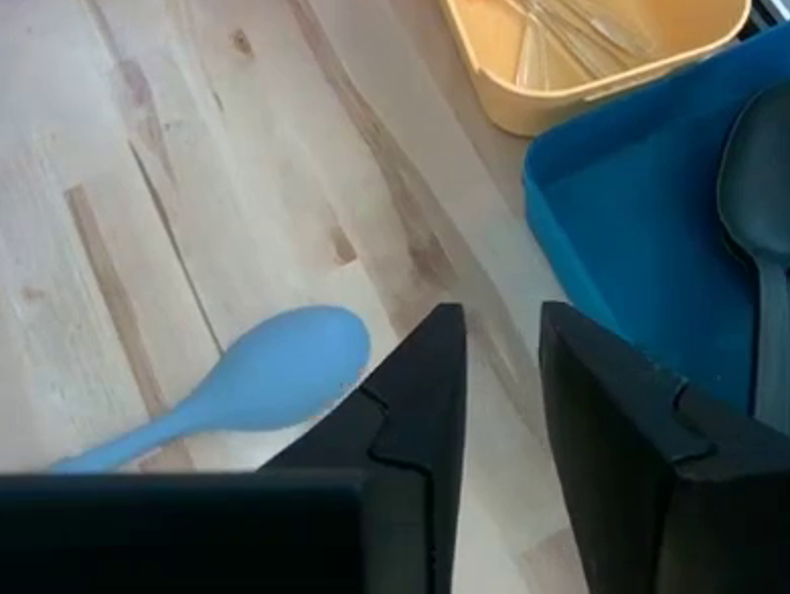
What depth would a depth sensor at the camera report for the black spoon @ 782,191? Answer in a sentence.
By my estimate, the black spoon @ 782,191 is 34.0 cm from the camera.
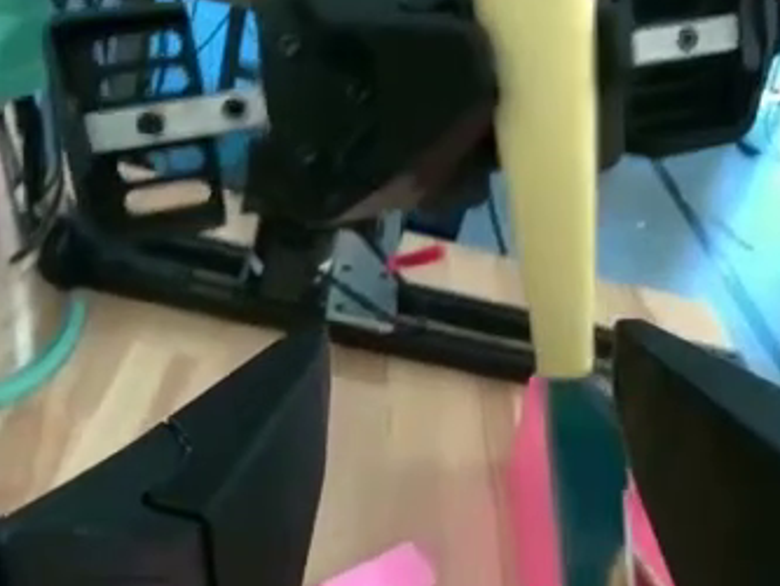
What depth would a depth sensor at the camera report for the handle @ 523,97? Answer in a sentence.
By my estimate, the handle @ 523,97 is 11.6 cm from the camera.
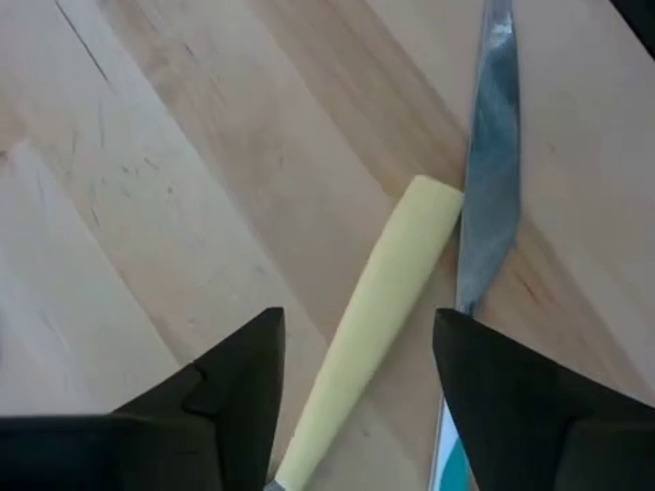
What depth would a depth sensor at the camera report for the cream-handled knife @ 374,321? Answer in a sentence.
By my estimate, the cream-handled knife @ 374,321 is 14.0 cm from the camera.
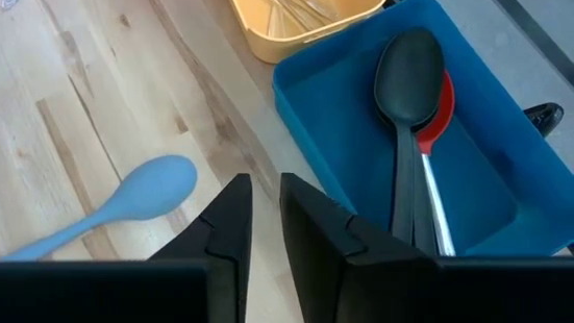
What depth would a depth sensor at the camera report for the black spoon @ 407,72? Answer in a sentence.
By my estimate, the black spoon @ 407,72 is 33.8 cm from the camera.
